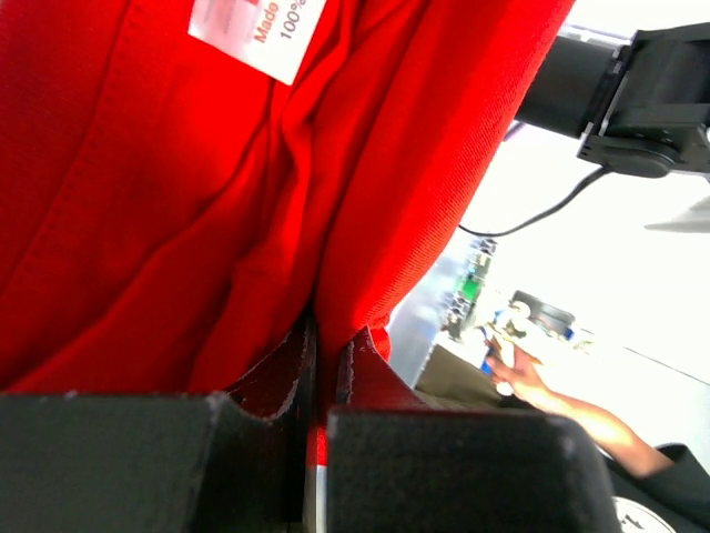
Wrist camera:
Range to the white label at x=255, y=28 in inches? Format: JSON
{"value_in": 3.5}
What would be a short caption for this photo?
Gripper pinching red fabric
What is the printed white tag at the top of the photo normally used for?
It tells people details about the item, such as where it was made and its material.
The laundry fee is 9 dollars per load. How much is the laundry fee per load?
The laundry fee is 9 dollars per load.
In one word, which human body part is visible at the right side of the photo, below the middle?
Hand
